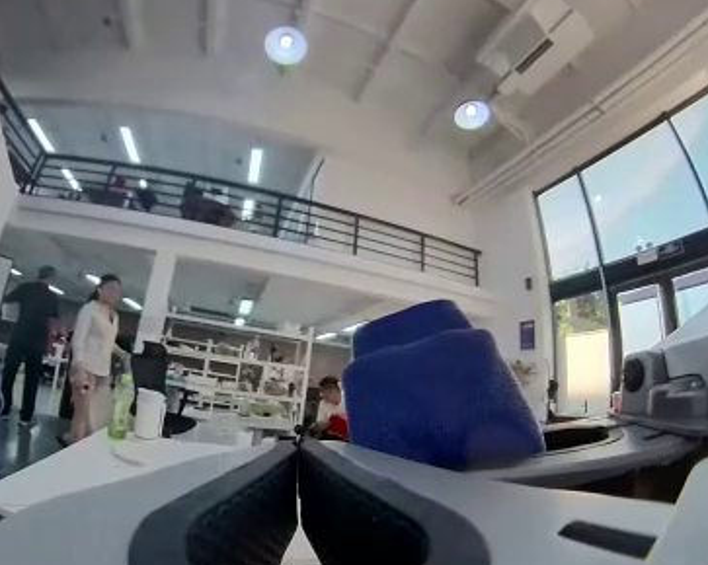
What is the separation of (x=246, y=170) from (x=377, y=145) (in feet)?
9.996

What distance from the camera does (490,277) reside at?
17.103 ft

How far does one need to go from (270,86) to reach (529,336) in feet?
19.068

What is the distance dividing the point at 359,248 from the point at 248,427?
3.007 meters

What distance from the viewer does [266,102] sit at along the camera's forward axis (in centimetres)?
442.3

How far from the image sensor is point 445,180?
5.783m

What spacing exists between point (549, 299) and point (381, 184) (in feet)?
10.943

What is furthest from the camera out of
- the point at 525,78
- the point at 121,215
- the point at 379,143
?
the point at 379,143

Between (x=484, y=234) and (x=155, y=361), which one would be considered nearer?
(x=155, y=361)

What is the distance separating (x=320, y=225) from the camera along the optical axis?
4.529 m

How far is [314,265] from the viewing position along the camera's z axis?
3.919 m

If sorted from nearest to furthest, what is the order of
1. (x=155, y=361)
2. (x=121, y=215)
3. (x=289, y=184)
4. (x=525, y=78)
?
1. (x=155, y=361)
2. (x=121, y=215)
3. (x=525, y=78)
4. (x=289, y=184)

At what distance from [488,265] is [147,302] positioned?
5.429 m

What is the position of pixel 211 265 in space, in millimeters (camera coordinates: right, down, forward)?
(-1847, -233, 3556)

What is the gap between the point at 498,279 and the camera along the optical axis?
505.1cm

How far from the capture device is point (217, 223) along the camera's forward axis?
13.115ft

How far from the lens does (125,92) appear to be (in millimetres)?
3429

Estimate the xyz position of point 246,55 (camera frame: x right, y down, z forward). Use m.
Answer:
(-1.702, -4.088, 4.286)

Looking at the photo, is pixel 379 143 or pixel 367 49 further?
pixel 379 143

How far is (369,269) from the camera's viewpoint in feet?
13.825

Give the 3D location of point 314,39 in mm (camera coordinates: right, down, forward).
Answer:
(-458, -4013, 4102)

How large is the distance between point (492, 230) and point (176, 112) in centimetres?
580.3
